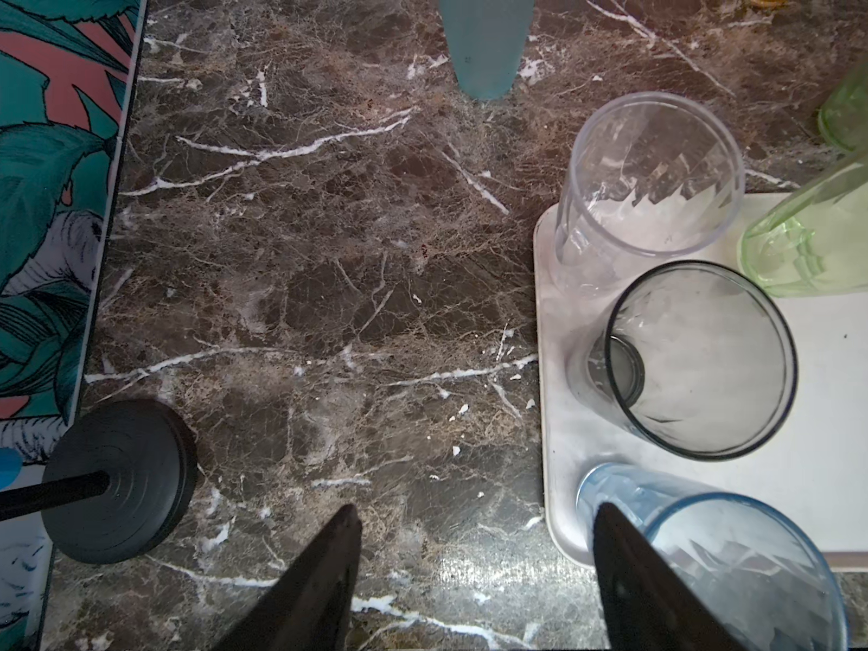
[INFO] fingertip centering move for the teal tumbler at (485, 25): Right 0.4 inches, up 5.8 inches.
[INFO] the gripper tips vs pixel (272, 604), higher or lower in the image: Higher.
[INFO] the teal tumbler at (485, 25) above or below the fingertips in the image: Above.
